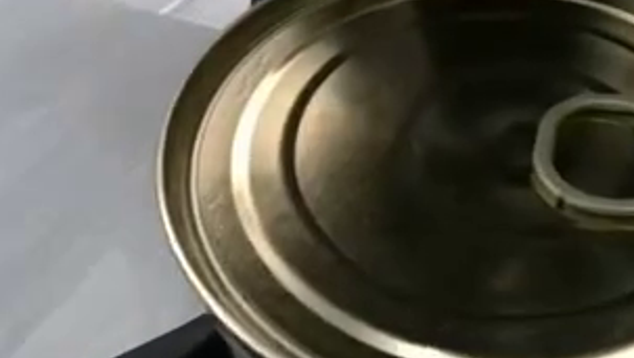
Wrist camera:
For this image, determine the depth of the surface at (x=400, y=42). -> Around 9.7cm.
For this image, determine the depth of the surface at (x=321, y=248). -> Around 7.8cm.
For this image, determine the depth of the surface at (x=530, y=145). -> Around 8.5cm.
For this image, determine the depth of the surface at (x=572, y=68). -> Around 9.2cm.
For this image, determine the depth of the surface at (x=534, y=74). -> Around 9.2cm.
